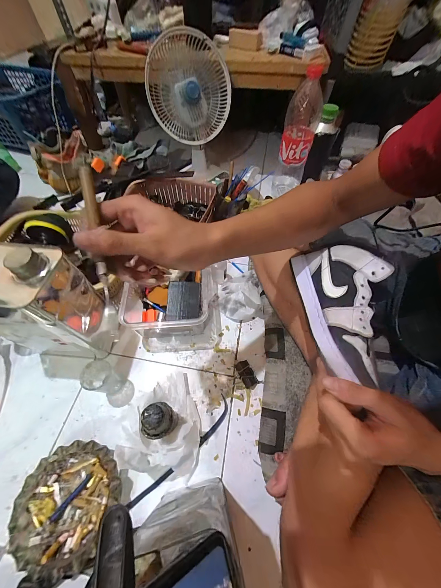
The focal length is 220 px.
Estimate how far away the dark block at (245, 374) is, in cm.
44.7
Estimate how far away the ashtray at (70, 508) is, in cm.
33.6
